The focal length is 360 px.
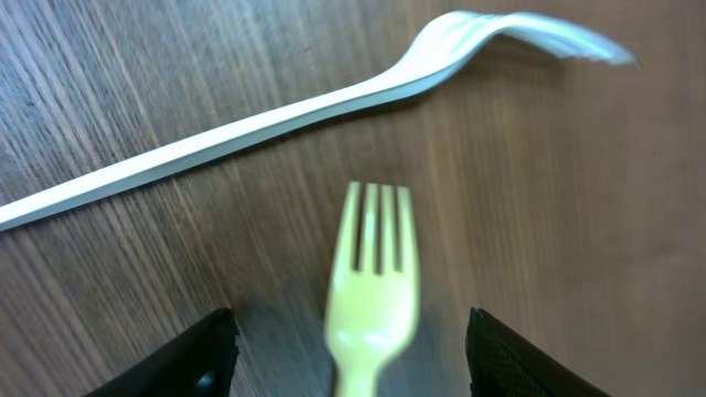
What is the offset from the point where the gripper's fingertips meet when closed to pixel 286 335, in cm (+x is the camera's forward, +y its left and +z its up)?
(1.1, 1.9, -0.7)

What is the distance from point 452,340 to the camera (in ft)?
0.402

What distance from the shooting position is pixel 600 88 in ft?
0.395

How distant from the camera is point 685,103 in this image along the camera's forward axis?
13.0cm

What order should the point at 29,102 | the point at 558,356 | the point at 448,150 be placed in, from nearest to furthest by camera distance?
1. the point at 29,102
2. the point at 448,150
3. the point at 558,356

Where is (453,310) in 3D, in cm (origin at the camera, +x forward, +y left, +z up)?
(12.0, -3.4, -3.7)

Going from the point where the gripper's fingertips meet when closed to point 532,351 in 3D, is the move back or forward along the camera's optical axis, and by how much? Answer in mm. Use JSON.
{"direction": "back", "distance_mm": 26}

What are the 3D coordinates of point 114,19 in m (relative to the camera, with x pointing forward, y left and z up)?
(0.083, 0.056, 0.042)

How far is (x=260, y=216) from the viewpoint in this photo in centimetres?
9.9

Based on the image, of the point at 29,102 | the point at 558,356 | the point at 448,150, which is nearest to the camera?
the point at 29,102

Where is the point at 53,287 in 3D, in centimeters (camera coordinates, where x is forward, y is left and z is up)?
(9.0, 7.6, -2.2)

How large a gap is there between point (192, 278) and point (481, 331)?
7.6cm

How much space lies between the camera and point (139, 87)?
0.285ft

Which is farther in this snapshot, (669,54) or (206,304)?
(669,54)

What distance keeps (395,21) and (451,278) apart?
0.081m

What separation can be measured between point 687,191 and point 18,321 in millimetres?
223

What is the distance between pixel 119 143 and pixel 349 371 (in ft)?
0.295

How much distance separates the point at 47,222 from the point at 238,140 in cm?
5.0

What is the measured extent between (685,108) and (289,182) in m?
0.147

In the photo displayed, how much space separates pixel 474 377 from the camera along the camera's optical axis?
89 mm

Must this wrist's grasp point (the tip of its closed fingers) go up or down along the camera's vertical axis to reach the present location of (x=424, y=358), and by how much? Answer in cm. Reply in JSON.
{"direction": "down", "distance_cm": 2.0}

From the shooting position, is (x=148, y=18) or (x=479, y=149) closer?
(x=148, y=18)

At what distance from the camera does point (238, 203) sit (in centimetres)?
9.7

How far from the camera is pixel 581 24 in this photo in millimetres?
115

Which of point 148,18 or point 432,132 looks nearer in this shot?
point 148,18

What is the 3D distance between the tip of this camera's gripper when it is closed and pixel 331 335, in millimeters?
14

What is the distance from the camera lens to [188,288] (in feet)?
0.320
